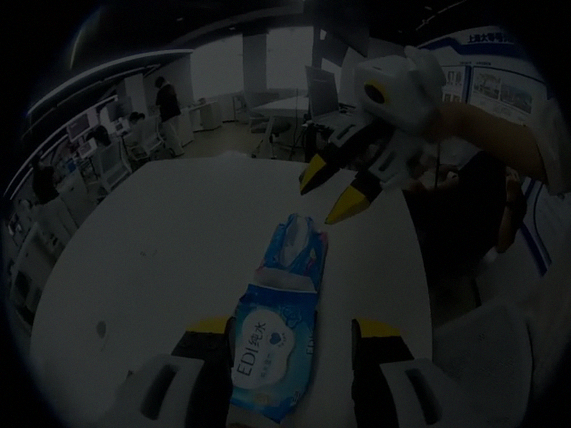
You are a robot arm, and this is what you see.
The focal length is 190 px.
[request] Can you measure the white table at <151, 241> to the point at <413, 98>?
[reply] My estimate is 51.9 cm.
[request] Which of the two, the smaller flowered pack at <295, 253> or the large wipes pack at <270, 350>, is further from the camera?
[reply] It's the smaller flowered pack.
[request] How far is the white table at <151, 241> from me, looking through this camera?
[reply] Around 35.2 cm.
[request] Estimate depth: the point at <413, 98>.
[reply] 10.0 cm or so.
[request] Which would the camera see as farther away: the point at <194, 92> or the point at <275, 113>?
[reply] The point at <194, 92> lies farther out.
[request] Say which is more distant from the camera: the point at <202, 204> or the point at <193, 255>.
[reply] Farther: the point at <202, 204>
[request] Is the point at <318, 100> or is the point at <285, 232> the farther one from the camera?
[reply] The point at <318, 100>, I'd say.
